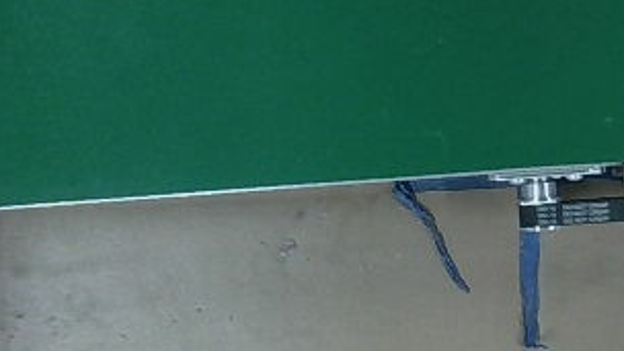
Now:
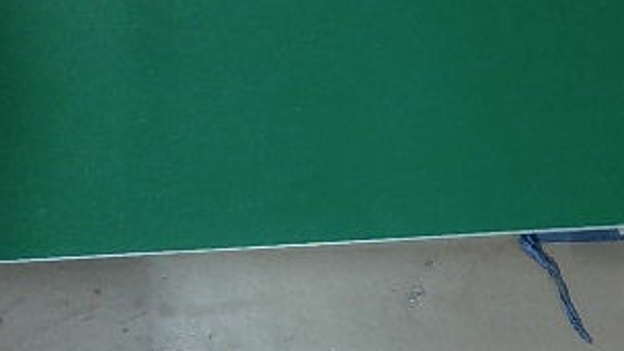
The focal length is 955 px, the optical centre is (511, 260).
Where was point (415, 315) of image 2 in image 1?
[288, 268]
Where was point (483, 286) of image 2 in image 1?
[357, 237]
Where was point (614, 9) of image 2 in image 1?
out of view
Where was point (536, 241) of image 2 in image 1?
[410, 189]
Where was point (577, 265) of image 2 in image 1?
[452, 214]
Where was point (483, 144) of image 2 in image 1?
[348, 89]
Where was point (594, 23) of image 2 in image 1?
out of view
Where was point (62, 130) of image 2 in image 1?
out of view
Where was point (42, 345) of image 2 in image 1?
out of view
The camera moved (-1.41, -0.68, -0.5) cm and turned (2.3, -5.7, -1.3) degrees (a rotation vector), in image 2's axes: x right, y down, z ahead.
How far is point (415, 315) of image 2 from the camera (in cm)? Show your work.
Same point in image 1: (288, 268)
Lens distortion: small
Corrected for the turn = (288, 268) rotated by (-2.3, 5.7, 1.3) degrees = (386, 302)
Shift in x = 386 - 415 = -29 px
Pixels from centre = 386 - 511 = -125 px
Depth = (focal length * move right - pixels from centre * move ahead) / shift = (955 * (-1.41) - (-125) * (-0.5)) / (-29) = (-1346.55 - 62.5) / (-29) = -1409.05 / (-29) = 48.6 cm
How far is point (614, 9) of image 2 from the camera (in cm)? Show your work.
Same point in image 1: out of view, so can't triangulate
Estimated depth ≈ 40.1 cm
